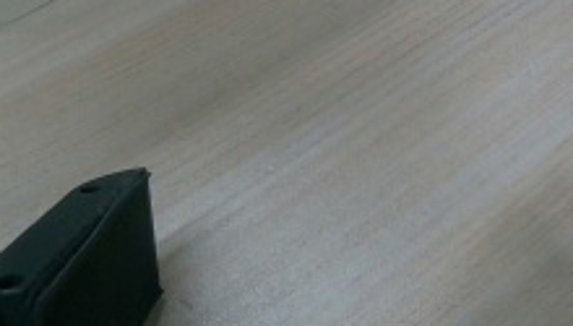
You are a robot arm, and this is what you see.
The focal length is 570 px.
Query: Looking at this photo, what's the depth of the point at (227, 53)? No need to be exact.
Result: 13 cm
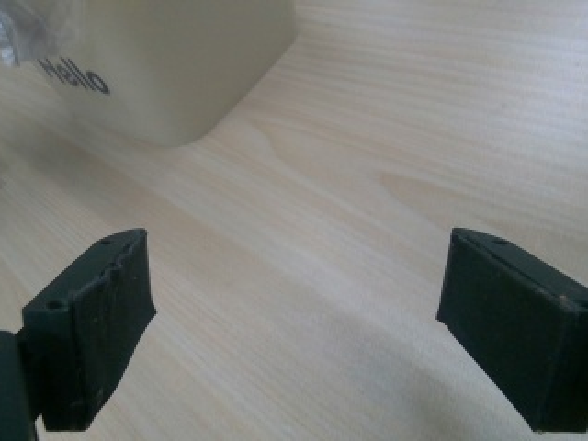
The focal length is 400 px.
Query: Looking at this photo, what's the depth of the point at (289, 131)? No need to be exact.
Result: 22 cm
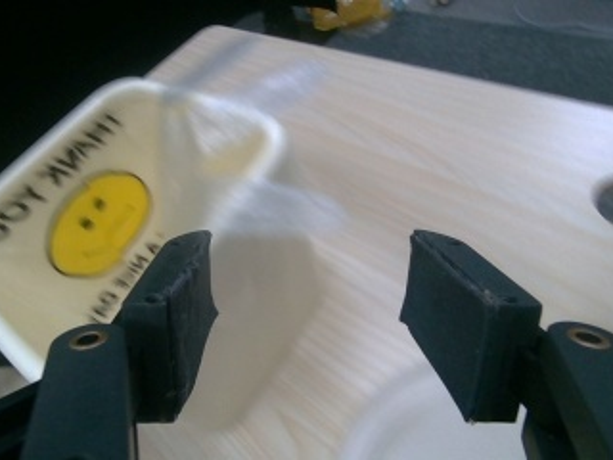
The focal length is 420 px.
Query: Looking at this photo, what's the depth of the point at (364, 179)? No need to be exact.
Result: 36 cm
